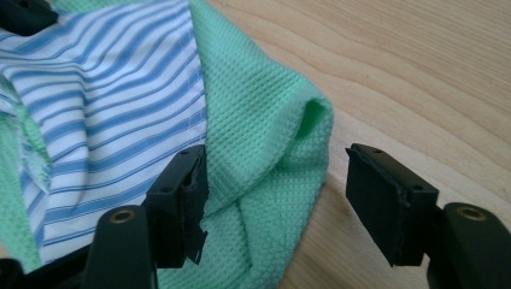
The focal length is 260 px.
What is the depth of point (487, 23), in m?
0.145
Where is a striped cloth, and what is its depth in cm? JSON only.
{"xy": [104, 75], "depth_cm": 12.1}
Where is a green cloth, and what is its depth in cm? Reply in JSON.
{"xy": [269, 108], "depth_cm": 9.9}
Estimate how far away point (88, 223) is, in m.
0.088
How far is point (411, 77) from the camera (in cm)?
13.4
